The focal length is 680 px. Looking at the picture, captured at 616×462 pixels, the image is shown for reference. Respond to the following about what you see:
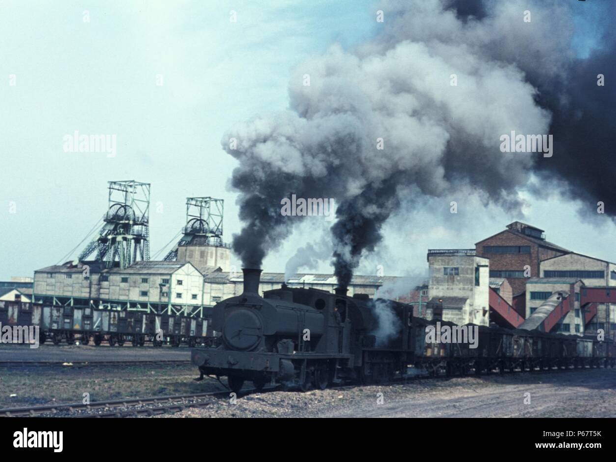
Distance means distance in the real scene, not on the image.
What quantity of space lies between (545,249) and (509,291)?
472 inches

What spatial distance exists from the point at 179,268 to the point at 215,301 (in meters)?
5.22

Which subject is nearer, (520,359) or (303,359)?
(303,359)

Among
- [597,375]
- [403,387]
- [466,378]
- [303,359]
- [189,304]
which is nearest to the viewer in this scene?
[303,359]

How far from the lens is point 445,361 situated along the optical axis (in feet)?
97.2

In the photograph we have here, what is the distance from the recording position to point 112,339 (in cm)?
4664

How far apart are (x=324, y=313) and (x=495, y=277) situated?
5425 cm

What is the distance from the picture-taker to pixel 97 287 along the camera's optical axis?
7404 centimetres

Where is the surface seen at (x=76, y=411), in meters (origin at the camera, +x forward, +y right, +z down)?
(14.28, -4.84, 3.78)

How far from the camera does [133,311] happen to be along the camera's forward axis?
47393mm

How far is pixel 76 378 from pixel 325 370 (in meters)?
7.93

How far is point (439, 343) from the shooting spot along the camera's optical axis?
28896 mm

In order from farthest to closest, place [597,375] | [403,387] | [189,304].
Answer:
[189,304]
[597,375]
[403,387]

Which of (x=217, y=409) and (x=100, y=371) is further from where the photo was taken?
(x=100, y=371)

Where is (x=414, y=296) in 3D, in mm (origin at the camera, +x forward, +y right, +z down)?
(52165, 8112, 5010)

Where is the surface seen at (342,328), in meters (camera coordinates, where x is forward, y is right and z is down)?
(20.64, 1.05, 2.93)

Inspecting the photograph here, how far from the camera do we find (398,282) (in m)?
29.9

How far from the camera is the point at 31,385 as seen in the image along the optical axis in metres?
19.3

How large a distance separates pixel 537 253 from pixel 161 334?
134 ft

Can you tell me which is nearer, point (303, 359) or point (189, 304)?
point (303, 359)

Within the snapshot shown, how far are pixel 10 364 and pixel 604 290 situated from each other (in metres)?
46.2

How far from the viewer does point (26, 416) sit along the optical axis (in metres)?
13.4

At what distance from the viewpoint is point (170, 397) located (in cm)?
1653
